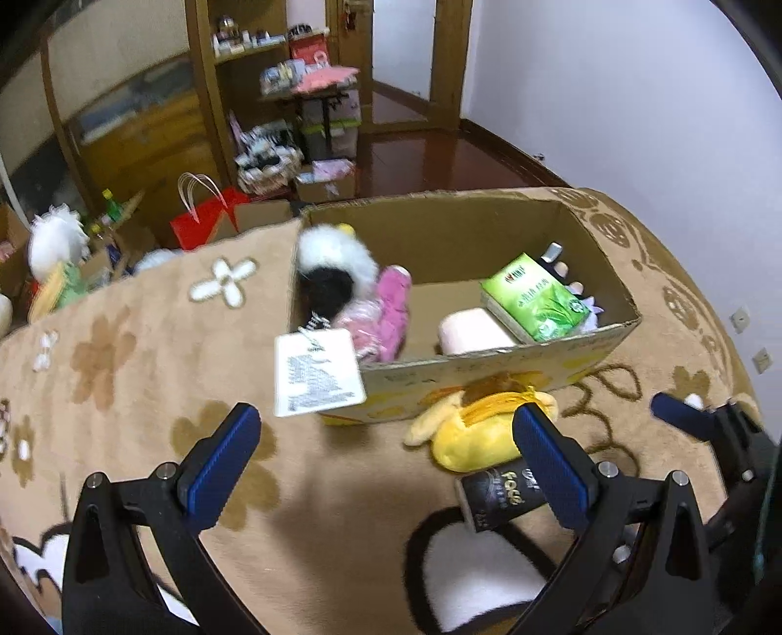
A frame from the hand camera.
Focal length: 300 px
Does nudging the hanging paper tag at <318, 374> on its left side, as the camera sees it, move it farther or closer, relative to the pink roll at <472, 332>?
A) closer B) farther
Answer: A
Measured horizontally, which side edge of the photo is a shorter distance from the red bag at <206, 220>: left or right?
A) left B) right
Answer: A
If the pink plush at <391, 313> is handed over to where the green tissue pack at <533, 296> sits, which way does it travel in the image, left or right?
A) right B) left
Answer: A
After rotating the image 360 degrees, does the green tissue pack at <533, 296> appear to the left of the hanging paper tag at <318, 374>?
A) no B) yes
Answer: A
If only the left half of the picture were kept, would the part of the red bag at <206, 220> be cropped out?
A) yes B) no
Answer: B
